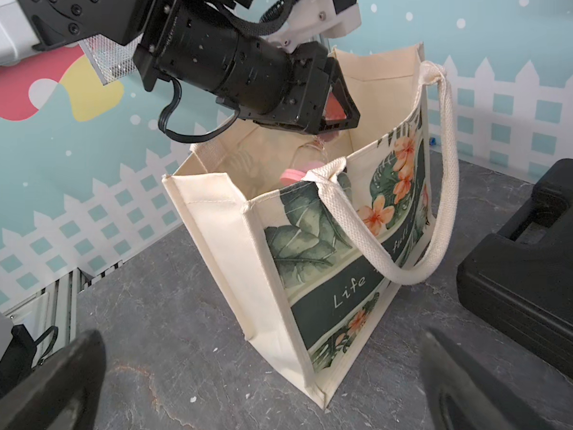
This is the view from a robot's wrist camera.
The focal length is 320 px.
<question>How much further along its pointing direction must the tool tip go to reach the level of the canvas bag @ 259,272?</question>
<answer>5 inches</answer>
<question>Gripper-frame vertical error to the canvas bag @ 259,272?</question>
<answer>down 4 inches</answer>
